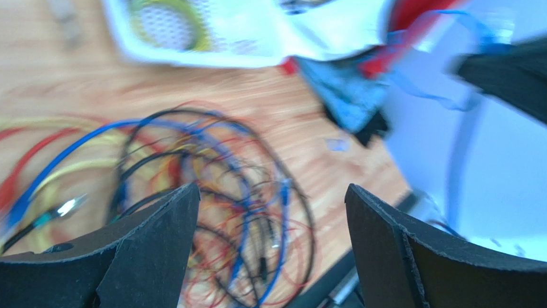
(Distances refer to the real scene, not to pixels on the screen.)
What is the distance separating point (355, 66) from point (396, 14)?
134 millimetres

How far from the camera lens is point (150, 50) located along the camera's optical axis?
13.60 inches

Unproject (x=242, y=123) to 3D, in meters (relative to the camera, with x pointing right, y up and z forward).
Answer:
(-0.052, 0.051, 0.515)

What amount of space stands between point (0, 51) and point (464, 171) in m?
0.85

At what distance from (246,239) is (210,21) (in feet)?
1.25

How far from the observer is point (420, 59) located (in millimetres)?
702

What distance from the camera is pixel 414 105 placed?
0.74m

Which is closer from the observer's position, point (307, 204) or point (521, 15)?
point (307, 204)

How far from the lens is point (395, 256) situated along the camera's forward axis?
0.288 ft

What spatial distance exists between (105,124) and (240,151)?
0.19 m

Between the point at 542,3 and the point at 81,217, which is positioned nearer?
the point at 81,217

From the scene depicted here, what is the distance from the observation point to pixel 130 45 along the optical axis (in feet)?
1.08

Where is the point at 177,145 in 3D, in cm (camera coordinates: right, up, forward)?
(-13.2, 1.2, 42.2)

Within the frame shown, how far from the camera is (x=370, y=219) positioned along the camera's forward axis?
0.362ft

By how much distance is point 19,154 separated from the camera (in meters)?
0.31

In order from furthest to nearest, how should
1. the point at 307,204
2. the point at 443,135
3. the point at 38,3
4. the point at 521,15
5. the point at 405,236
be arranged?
the point at 443,135 > the point at 521,15 > the point at 307,204 > the point at 38,3 > the point at 405,236

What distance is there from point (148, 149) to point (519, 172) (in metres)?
0.72

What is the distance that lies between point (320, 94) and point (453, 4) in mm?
286

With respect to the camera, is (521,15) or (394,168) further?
(394,168)

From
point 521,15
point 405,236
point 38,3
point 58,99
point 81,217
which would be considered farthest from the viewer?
point 521,15

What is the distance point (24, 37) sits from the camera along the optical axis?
36.4 cm

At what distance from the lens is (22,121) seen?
32.6cm

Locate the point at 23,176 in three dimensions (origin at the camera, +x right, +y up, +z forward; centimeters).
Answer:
(-25.1, -2.2, 30.6)
